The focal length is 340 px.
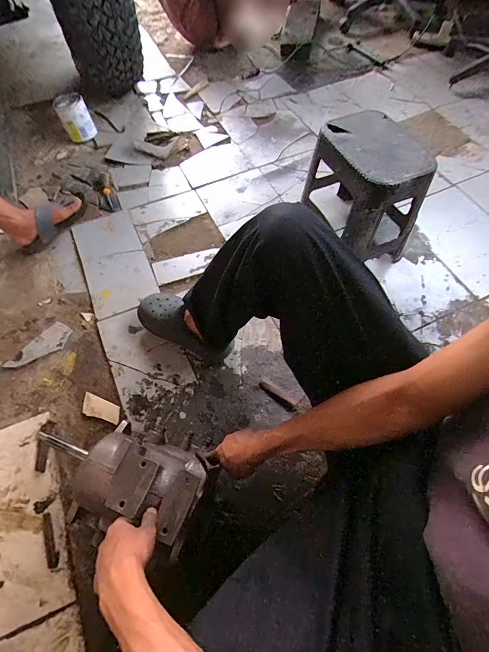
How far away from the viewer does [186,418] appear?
79.9 cm

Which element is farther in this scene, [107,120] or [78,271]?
[107,120]

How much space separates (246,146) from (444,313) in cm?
91.3

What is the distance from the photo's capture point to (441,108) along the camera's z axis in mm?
1360

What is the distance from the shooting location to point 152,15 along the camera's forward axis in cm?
185.7

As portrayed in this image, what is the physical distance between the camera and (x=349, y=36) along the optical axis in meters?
1.664

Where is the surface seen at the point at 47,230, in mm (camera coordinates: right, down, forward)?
(-636, -308, 1086)

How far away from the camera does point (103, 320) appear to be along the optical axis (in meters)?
0.927

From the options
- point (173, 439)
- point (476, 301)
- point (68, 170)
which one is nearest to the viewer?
point (173, 439)

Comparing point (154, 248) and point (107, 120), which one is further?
point (107, 120)

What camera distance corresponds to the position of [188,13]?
1.455 meters

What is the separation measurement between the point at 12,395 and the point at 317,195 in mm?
1052

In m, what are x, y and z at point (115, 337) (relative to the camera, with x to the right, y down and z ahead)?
(-0.344, 0.032, 0.900)

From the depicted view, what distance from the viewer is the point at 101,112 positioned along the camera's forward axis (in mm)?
1337

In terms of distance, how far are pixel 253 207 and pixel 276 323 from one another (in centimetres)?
46.2

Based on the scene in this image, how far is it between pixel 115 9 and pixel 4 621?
163.3 centimetres

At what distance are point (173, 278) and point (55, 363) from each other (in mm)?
389

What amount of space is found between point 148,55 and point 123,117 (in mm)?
471

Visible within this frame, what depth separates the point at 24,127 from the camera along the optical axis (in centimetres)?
135.2

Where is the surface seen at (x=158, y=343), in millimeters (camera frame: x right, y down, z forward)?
(-231, 46, 904)

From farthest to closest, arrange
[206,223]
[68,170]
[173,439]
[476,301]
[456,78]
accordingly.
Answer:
[456,78] > [68,170] > [206,223] > [476,301] > [173,439]

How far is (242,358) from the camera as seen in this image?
870 millimetres

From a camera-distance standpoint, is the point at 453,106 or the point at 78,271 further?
the point at 453,106
